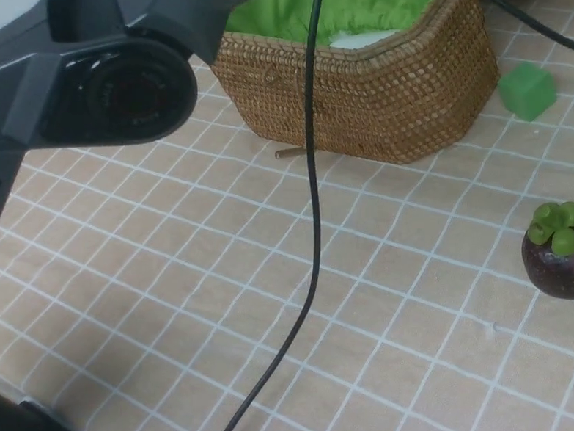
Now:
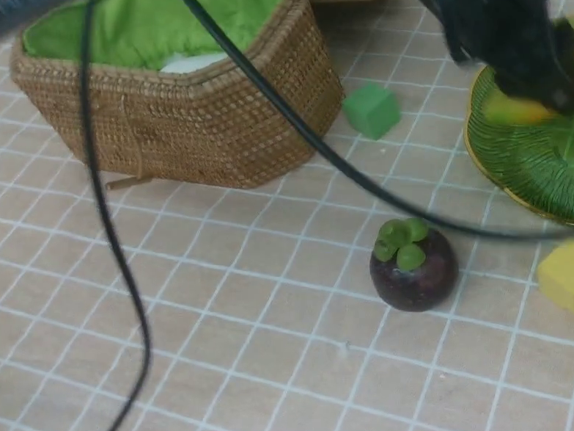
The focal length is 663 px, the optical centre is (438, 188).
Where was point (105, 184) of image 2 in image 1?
[274, 152]
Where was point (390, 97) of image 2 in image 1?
[546, 78]
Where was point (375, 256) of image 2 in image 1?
[529, 239]
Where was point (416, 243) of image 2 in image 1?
[573, 228]
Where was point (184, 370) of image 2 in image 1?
[338, 333]
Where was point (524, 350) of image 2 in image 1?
out of view
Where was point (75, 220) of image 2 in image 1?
[245, 184]
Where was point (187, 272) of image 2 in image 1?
[344, 240]
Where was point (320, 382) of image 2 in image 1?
[467, 359]
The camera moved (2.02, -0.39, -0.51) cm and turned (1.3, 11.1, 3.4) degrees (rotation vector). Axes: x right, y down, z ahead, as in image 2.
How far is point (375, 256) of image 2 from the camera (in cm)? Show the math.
Same point in image 1: (529, 239)
Lens distortion: small
Corrected for the turn = (529, 239) rotated by (-1.3, -11.1, -3.4) degrees = (403, 252)
Parallax in x = 403 − 375 = 28 px
Pixels from centre = 403 − 438 = -35 px
Depth = (focal length × move right − pixels from centre × move ahead) ÷ parallax = (663 × 2.02 − (-35) × (-0.51)) ÷ 28 = (1339.26 − 17.85) ÷ 28 = 1321.41 ÷ 28 = 47.2 cm
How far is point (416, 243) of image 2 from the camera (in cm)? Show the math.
Same point in image 1: (573, 228)
Lens distortion: small
Corrected for the turn = (573, 228) rotated by (-1.3, -11.1, -3.4) degrees = (445, 238)
Parallax in x = 445 − 416 = 29 px
Pixels from centre = 445 − 438 = 7 px
Depth = (focal length × move right − pixels from centre × move ahead) ÷ parallax = (663 × 2.02 − 7 × (-0.51)) ÷ 29 = (1339.26 − (-3.57)) ÷ 29 = 1342.83 ÷ 29 = 46.3 cm
